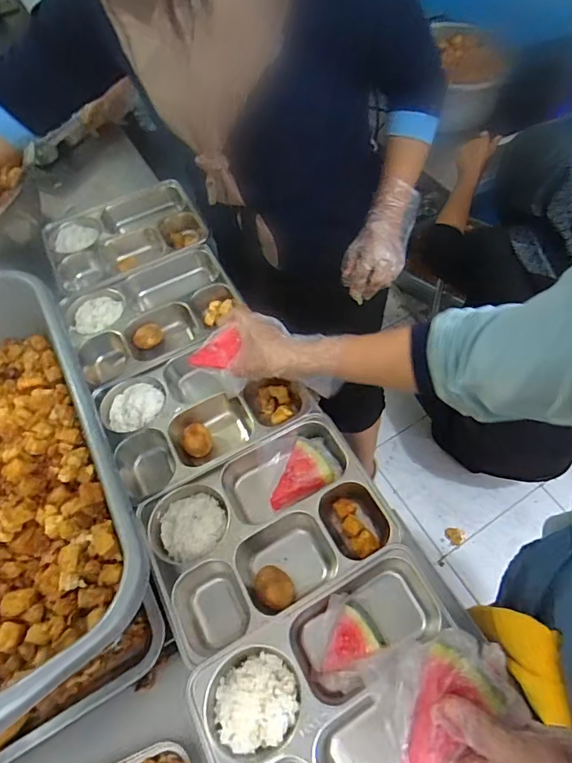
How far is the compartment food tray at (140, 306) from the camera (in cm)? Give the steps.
Edges: (75, 351), (230, 280)
Physical size ≈ 29.4 cm
Apparent size = √((230 - 75)² + (351 - 280)²) = 170 px
Focal length ≈ 470 px
Depth = focal length × physical size / apparent size = 470 × 29.4 / 170 = 81.3 cm
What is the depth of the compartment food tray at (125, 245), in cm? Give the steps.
Edges: (50, 264), (194, 209)
Physical size ≈ 30.0 cm
Apparent size = √((194 - 50)² + (264 - 209)²) = 154 px
Depth = focal length × physical size / apparent size = 470 × 30.0 / 154 = 91.6 cm
